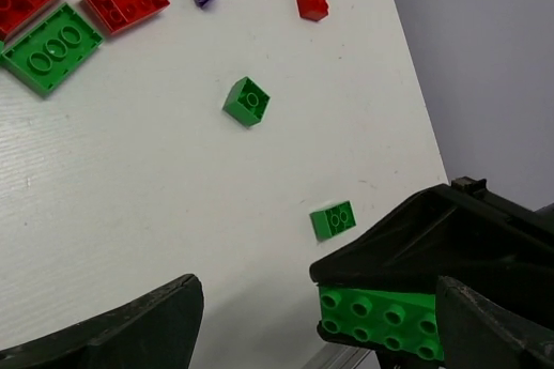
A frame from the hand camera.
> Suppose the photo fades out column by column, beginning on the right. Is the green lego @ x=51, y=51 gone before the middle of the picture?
no
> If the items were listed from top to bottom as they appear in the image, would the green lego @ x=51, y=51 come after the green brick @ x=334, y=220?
no
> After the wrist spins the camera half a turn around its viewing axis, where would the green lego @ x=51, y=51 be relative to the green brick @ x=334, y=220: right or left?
right
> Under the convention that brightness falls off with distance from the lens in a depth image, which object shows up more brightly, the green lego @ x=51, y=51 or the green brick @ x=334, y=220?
the green lego
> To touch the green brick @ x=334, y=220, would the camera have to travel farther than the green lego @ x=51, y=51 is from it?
yes
